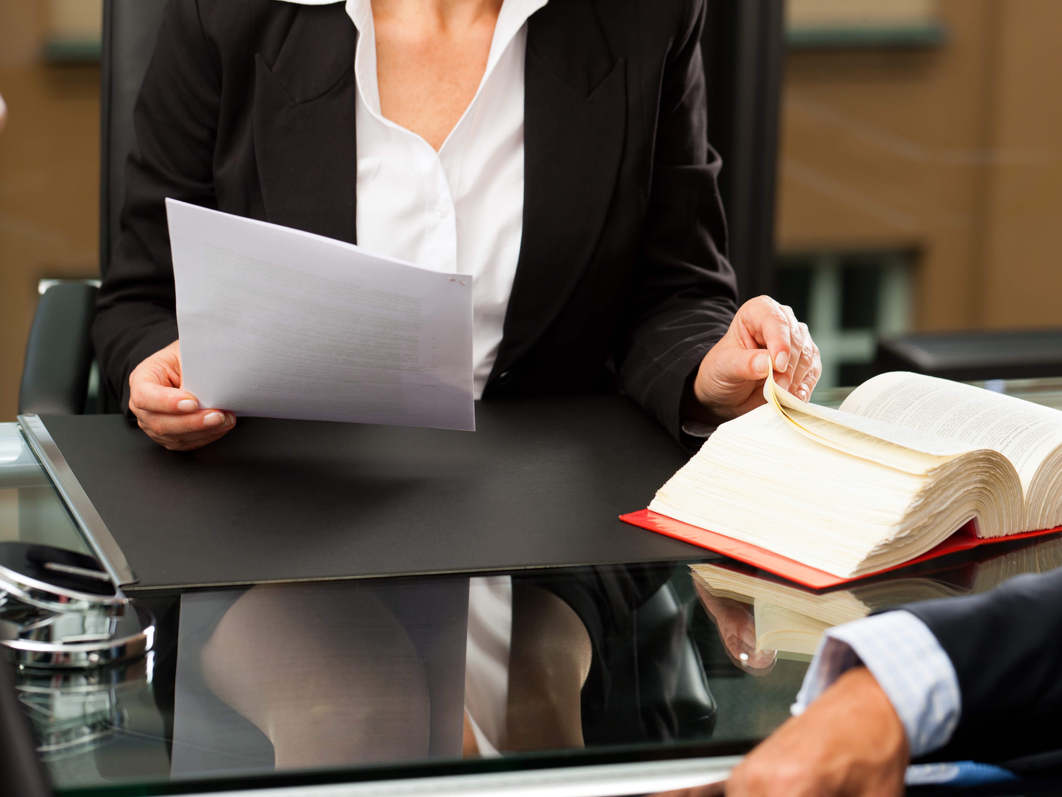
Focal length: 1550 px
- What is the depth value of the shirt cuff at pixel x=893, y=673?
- 101.1cm
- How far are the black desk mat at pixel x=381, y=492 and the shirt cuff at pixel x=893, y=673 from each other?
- 51.3cm
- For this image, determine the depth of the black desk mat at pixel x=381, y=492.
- 135.5cm
